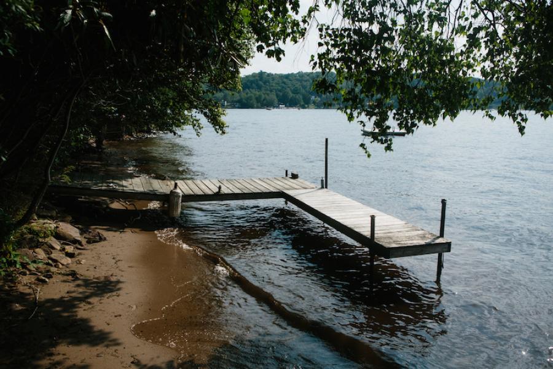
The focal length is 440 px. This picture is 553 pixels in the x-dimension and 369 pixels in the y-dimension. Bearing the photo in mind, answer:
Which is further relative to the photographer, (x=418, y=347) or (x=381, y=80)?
(x=418, y=347)

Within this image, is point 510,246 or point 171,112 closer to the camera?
point 510,246

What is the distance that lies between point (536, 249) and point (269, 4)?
39.7 feet

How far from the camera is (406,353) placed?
7.27m

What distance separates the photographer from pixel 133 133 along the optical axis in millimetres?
40844

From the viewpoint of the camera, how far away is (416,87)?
6.65 m

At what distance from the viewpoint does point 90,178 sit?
47.1 feet

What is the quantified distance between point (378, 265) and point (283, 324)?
14.0ft

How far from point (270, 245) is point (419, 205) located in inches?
411

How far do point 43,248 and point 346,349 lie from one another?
6.09m

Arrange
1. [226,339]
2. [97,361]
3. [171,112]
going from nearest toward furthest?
1. [97,361]
2. [226,339]
3. [171,112]

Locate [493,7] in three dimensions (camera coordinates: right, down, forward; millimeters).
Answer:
(3158, -2569, 6402)

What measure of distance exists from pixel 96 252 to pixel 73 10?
6.37 metres

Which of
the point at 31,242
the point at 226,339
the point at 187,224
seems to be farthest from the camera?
the point at 187,224

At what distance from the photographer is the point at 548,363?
747 cm

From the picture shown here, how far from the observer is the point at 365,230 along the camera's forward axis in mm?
10336

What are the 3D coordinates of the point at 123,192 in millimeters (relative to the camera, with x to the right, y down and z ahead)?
(-4581, 248, 13156)

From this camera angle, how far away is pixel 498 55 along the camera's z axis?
6.47 meters

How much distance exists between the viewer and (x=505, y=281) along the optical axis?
36.8ft

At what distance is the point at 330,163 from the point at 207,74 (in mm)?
25023

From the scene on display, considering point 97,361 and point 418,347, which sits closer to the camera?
point 97,361

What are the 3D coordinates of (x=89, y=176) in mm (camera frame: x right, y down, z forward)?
(-6215, -276, 14625)

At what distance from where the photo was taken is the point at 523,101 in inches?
257
